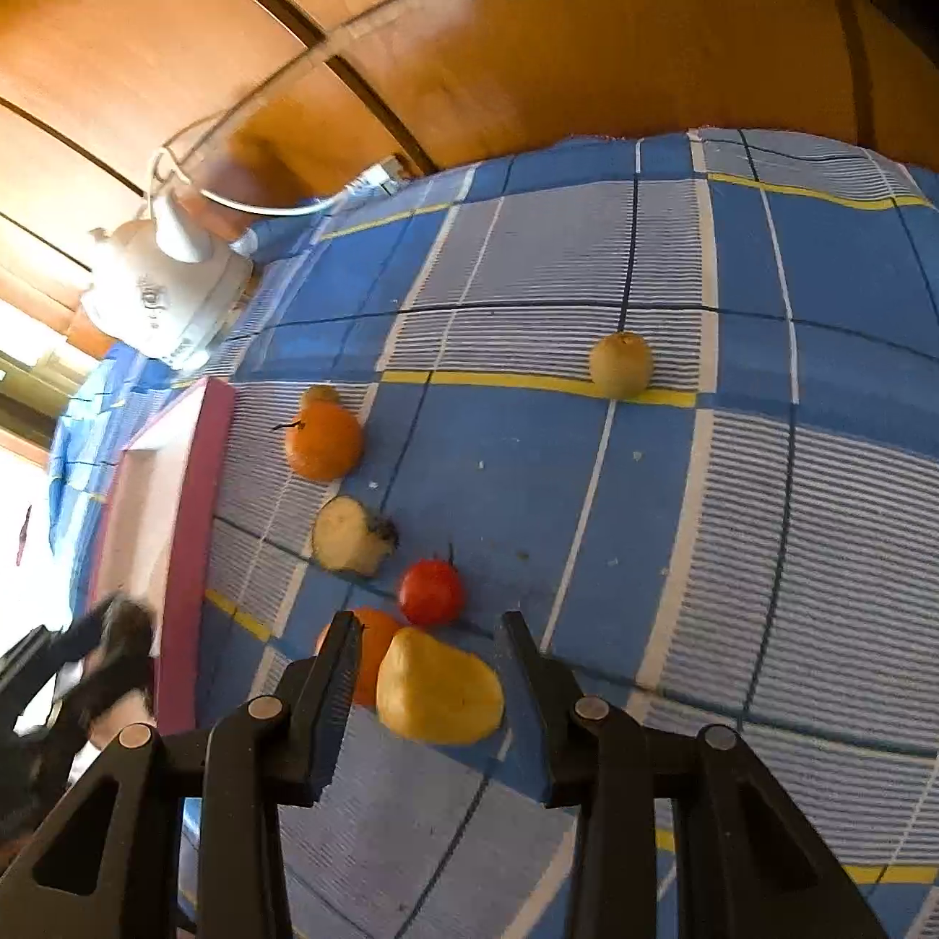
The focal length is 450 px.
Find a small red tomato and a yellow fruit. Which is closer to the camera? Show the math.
Small red tomato: pixel (430, 594), depth ≈ 16.2 cm
Yellow fruit: pixel (438, 693), depth ≈ 12.9 cm
Comparison: 12.9 < 16.2
Answer: yellow fruit
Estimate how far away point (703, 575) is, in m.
0.129
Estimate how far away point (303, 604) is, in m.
0.218
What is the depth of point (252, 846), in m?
0.044
